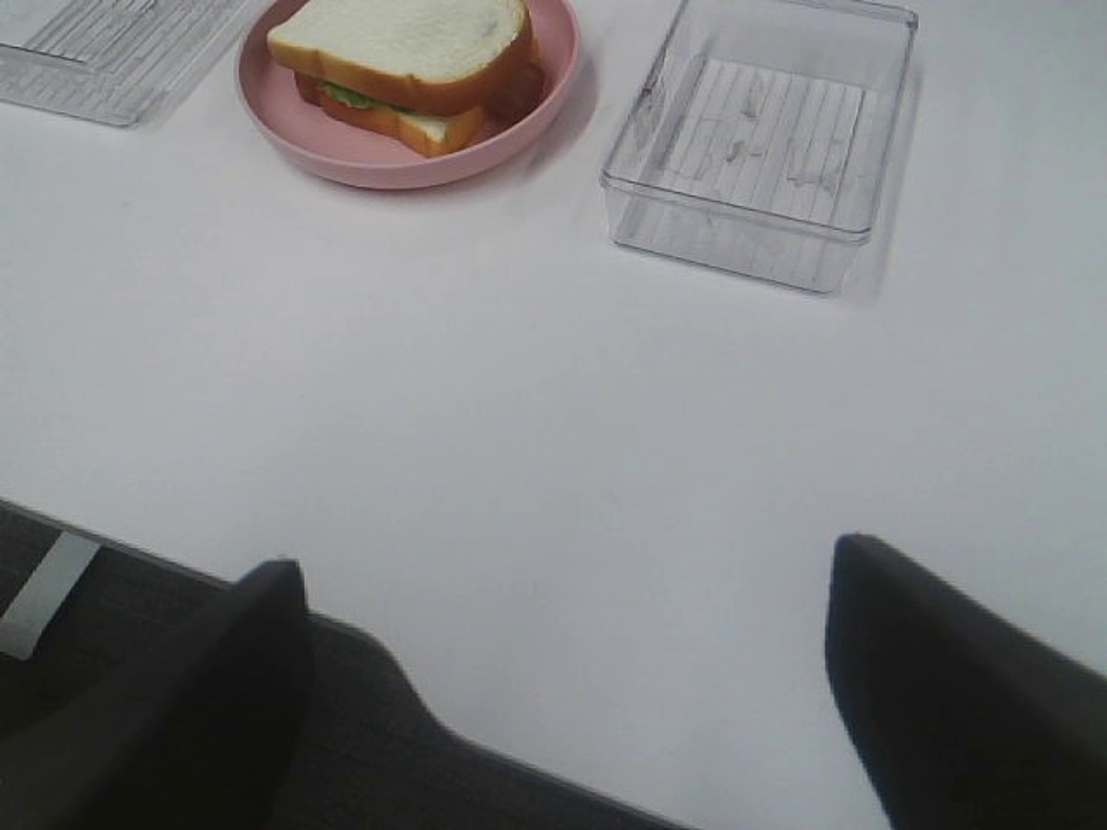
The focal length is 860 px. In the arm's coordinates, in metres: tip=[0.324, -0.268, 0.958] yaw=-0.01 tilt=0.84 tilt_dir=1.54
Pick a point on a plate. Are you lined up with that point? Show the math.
Plate: at (336, 151)
Going straight down, the gripper lands at: (524, 750)
Error right in the picture ≈ -0.110 m
Error up in the picture ≈ 0.325 m
Picture right, in the arm's axes = (cos(yaw), sin(yaw)) = (cos(-0.01), sin(-0.01)) = (1.000, -0.010)
Picture up, in the arm's axes = (-sin(yaw), cos(yaw)) = (0.010, 1.000)
Move = error right · picture right + error up · picture up = -0.110 · (1.000, -0.010) + 0.325 · (0.010, 1.000) = (-0.107, 0.326) m
Goal = tip + move = (0.324, -0.268) + (-0.107, 0.326) = (0.217, 0.058) m
Length of the move = √((-0.107)² + 0.326²) = 0.343 m
Lined up (within 0.02 m)? 0.343 ≥ 0.02, so no
